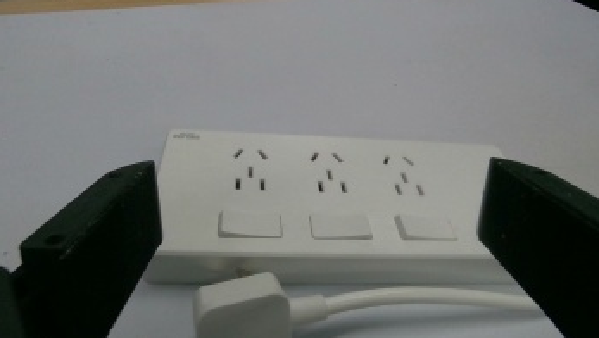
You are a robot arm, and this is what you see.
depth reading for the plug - 14.1 cm
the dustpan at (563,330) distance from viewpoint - Dustpan not visible
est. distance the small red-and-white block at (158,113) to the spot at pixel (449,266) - Not in this picture
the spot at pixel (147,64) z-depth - 31.0 cm
